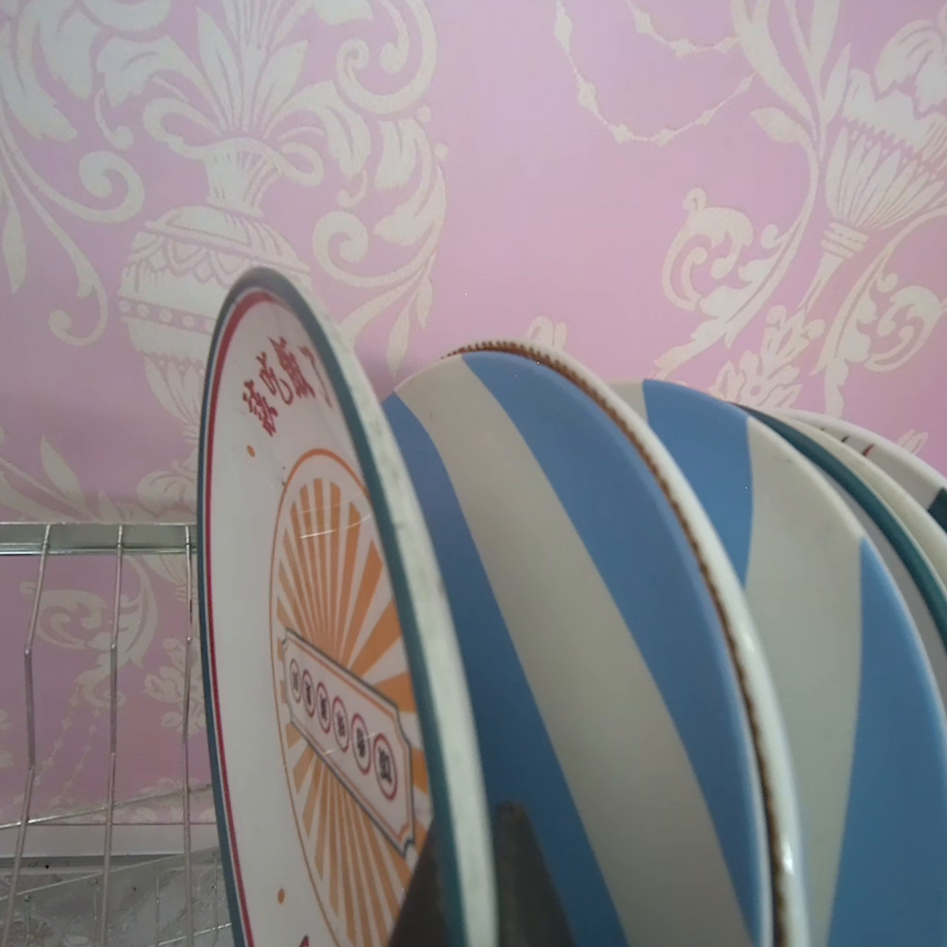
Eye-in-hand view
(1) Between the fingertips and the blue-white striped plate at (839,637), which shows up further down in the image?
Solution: In the image, the fingertips appear further down.
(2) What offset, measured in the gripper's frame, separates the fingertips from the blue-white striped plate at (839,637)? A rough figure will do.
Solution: Right: 3 inches, up: 0 inches and forward: 1 inch.
